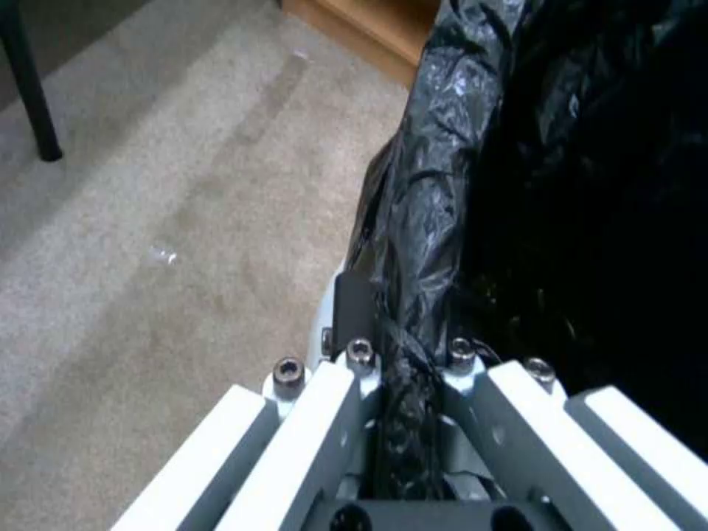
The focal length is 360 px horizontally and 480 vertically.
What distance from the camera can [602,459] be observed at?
63mm

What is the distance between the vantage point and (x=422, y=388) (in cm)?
8.9

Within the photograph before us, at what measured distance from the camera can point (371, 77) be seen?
0.933m

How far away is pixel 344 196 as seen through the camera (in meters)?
0.707

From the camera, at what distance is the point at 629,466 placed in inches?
2.62

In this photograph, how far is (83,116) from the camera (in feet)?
1.966

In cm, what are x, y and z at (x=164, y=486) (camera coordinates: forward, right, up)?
(6.2, -3.2, -2.9)

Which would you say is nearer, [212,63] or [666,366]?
[666,366]

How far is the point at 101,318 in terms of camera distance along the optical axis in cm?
46.3

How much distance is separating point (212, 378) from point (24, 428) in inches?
7.45

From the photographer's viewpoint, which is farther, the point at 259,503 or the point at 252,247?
the point at 252,247

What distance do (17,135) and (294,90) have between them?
1.581 feet

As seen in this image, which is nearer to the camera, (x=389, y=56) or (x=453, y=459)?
(x=453, y=459)

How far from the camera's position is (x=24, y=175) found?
51.9 centimetres

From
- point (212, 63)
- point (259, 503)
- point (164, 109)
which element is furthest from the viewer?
point (212, 63)

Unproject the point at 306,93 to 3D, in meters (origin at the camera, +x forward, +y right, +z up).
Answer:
(0.819, -0.103, 0.288)

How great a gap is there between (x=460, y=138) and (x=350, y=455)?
78 millimetres

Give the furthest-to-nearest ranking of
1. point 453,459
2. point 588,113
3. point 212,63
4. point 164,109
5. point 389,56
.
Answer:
point 389,56, point 212,63, point 164,109, point 588,113, point 453,459

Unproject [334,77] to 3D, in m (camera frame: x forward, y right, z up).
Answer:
(0.881, -0.043, 0.340)

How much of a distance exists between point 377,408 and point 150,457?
1.382 ft

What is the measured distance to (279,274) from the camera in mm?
578

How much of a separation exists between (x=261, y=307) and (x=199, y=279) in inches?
3.70
